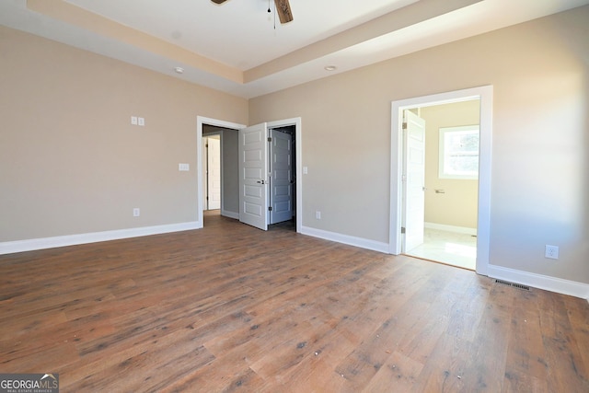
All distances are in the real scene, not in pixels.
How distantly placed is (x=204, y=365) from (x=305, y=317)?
79cm

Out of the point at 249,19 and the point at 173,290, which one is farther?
the point at 249,19

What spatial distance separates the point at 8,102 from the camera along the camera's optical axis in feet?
10.5

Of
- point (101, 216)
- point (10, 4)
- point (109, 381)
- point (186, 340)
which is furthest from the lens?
point (101, 216)

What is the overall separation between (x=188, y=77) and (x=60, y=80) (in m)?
1.78

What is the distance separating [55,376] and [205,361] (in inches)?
29.9

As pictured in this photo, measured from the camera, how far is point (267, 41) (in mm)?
3646

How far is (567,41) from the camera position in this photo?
2426mm

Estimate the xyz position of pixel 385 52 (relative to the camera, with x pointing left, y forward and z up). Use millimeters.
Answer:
(-1193, 3395, 1890)

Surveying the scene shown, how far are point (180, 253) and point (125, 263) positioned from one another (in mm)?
634

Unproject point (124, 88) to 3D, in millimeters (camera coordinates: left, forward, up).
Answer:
(2698, 4098, 1711)

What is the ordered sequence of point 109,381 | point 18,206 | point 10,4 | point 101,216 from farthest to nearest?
point 101,216 → point 18,206 → point 10,4 → point 109,381

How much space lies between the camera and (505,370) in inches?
58.2

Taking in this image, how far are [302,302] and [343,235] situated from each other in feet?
6.95

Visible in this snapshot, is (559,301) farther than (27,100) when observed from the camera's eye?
No

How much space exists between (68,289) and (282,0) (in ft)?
10.9

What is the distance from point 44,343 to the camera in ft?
5.34

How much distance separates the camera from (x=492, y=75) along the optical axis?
279 centimetres

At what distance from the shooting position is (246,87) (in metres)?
4.99

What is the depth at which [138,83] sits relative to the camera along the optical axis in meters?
4.23

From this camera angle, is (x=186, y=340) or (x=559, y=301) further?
(x=559, y=301)

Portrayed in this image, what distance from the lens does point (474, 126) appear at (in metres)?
4.95

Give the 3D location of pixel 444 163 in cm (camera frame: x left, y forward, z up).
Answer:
(-312, 539, 69)
